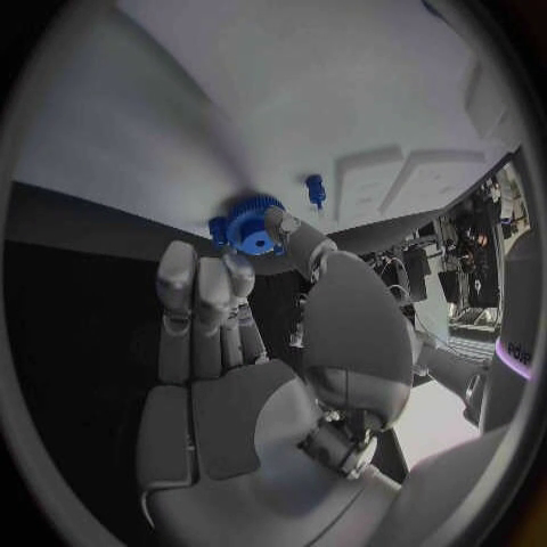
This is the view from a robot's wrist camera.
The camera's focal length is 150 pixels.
Query: What's the depth of the small blue pin located at x=316, y=189 in this frame?
Result: ~10.8 cm
Query: What's the depth of point x=140, y=205 in this frame?
Result: ~9.5 cm
Query: What's the depth of point x=318, y=223 in this frame?
Result: ~20.9 cm
Query: What's the depth of point x=316, y=127 in this frame?
Result: ~6.8 cm
Query: What's the depth of point x=384, y=214 in this frame?
Result: ~18.8 cm
